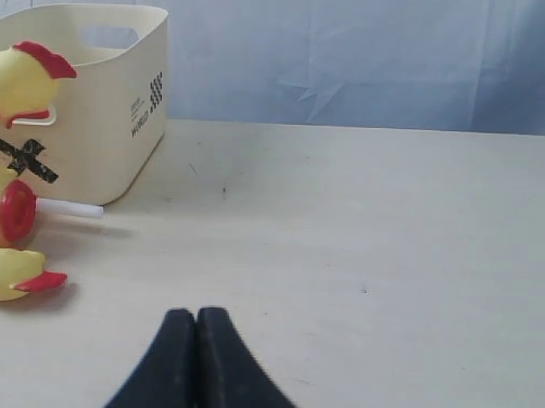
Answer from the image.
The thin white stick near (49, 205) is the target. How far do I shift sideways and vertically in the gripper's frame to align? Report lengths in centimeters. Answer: left: 13.3, down: 10.5
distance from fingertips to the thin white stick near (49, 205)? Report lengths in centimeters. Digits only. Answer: 40.9
